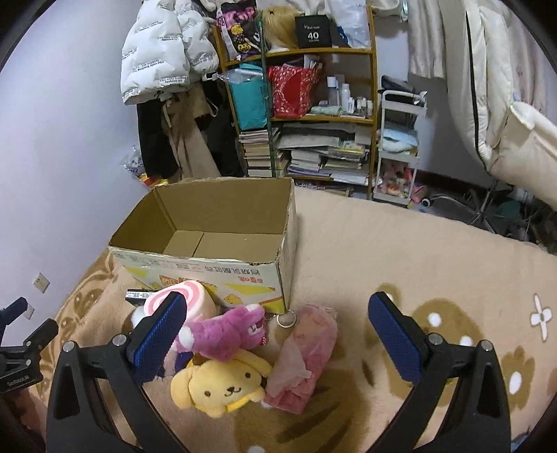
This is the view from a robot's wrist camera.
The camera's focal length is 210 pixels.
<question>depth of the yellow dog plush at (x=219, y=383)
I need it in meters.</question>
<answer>0.168m.</answer>
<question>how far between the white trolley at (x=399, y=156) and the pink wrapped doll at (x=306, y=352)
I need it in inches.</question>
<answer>35.3in.</answer>
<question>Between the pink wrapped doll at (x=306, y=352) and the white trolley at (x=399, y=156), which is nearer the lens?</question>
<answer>The pink wrapped doll.</answer>
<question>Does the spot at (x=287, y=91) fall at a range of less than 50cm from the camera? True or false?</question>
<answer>False.</answer>
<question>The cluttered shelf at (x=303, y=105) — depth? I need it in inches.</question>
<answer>33.0in.</answer>
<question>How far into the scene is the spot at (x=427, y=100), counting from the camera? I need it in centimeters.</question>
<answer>76.4cm.</answer>
